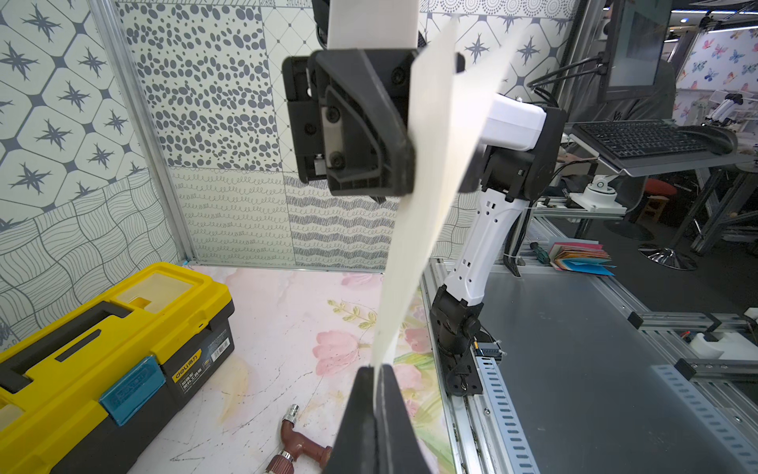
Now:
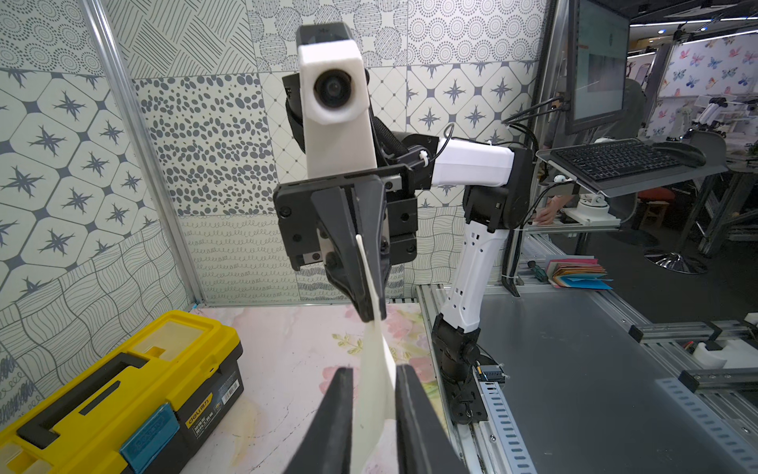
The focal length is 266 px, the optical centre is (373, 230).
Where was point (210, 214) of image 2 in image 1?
[203, 166]
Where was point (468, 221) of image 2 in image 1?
[484, 188]
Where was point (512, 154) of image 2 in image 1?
[544, 115]
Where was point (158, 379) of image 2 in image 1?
[142, 331]
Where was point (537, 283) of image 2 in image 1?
[538, 264]
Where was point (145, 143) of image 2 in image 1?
[132, 80]
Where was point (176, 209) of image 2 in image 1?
[166, 158]
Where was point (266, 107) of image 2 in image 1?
[267, 49]
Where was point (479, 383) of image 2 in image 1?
[475, 358]
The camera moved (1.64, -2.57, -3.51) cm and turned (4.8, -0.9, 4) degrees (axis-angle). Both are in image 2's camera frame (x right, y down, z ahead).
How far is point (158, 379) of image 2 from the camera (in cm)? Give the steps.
Same point in image 1: (142, 331)
Lens distortion: small, but non-square pixels can throw off triangulation
Estimated depth ~ 40.7 cm
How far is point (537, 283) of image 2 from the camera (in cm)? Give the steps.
Same point in image 1: (538, 264)
Lens distortion: small
Without the rotation = (538, 264) rotated by (-4.8, 0.9, -4) degrees = (549, 275)
Shift in x = 549 - 537 = 12 px
Pixels from centre = 549 - 373 = 176 px
Depth = (focal length * move right - pixels from centre * move ahead) / shift = (266 * 1.64 - 176 * (-3.51)) / 12 = (436.24 - (-617.76)) / 12 = 1054 / 12 = 87.8 cm
